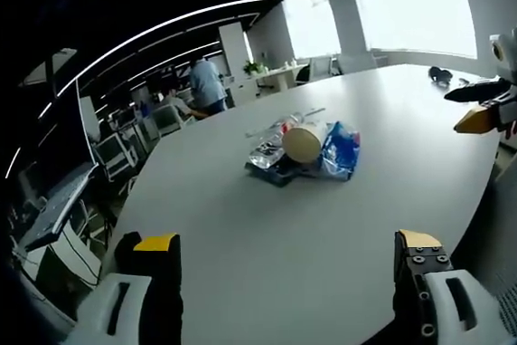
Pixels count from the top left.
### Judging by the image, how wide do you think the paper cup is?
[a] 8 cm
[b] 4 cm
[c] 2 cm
a

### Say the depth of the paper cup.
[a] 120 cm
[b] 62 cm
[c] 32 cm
c

